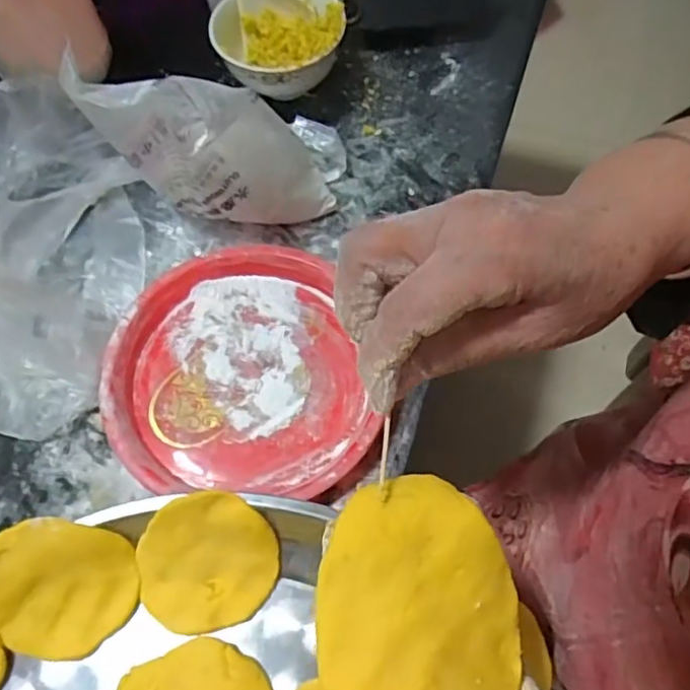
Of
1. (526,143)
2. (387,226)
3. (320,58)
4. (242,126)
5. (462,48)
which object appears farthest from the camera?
(526,143)

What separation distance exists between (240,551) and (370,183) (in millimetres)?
310

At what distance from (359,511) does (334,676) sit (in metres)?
0.06

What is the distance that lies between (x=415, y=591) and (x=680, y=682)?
12.7 centimetres

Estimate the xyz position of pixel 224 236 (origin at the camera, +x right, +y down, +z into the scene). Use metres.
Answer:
(-0.096, -0.086, 0.482)

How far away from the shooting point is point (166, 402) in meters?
0.42

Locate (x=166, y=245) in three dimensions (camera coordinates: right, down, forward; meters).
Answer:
(-0.143, -0.080, 0.484)

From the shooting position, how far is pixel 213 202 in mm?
444

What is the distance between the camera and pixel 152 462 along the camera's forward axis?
391 mm

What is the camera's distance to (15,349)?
0.41 metres

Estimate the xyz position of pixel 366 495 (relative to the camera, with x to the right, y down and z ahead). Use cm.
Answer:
(0.8, 5.8, 23.1)

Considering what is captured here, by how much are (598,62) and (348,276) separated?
158.6cm

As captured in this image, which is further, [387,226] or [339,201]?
[339,201]

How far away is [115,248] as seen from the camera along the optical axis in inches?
18.93

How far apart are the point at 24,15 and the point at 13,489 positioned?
37.4cm

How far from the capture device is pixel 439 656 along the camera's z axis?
8.52 inches

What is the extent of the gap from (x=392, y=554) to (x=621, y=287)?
12.9cm

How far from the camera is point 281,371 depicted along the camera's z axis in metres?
0.43

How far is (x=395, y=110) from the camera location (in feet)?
1.79

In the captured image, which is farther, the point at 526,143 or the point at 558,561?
the point at 526,143

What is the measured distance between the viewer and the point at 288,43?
51.8cm

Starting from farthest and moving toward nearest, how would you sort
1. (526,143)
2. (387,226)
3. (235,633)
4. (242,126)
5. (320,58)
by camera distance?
(526,143), (320,58), (242,126), (235,633), (387,226)

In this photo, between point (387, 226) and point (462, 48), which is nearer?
point (387, 226)
